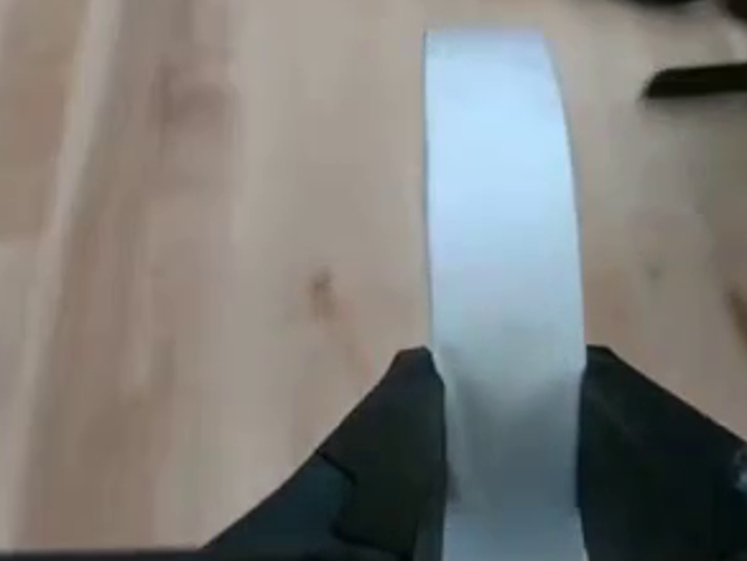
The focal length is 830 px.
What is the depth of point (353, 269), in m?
0.379
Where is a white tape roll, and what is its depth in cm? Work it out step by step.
Position in the image: (503, 223)
Edges: (431, 330), (581, 324)
Size in the image = √((581 - 431)² + (330 - 324)²) = 150 px
Physical size ≈ 1.8 cm
Distance = focal length × physical size / size in the image = 830 × 1.8 / 150 = 10.0 cm
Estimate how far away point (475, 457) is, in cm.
9.4
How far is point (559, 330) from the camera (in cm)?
9.7
